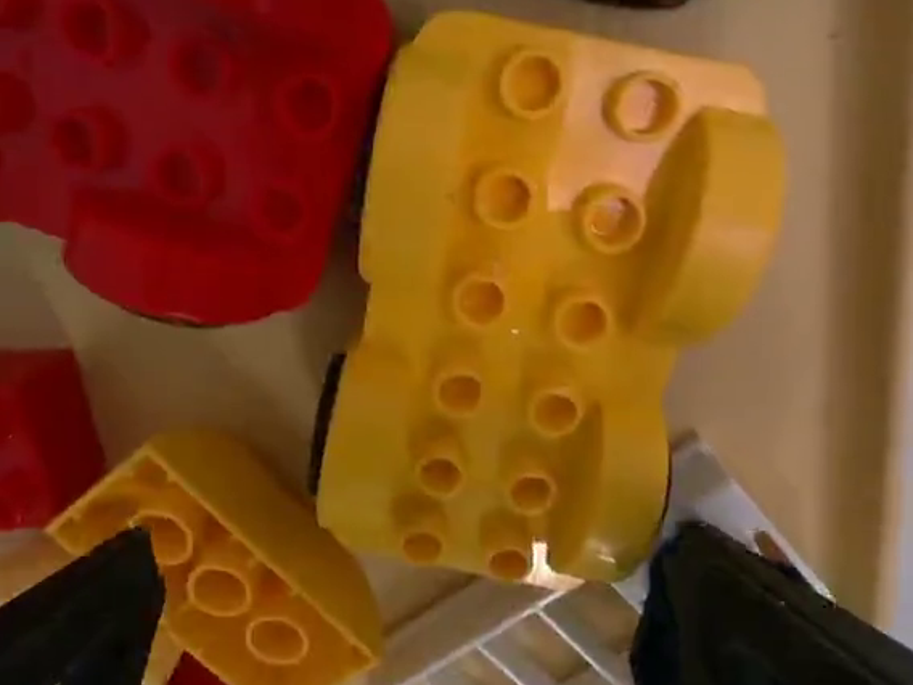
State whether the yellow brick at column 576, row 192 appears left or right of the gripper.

Right, judging by the image.

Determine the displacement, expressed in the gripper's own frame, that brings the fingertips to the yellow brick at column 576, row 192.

Move 2.3 cm right, 5.1 cm up and 2.0 cm forward.

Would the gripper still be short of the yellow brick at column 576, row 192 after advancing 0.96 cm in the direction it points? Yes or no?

Yes.

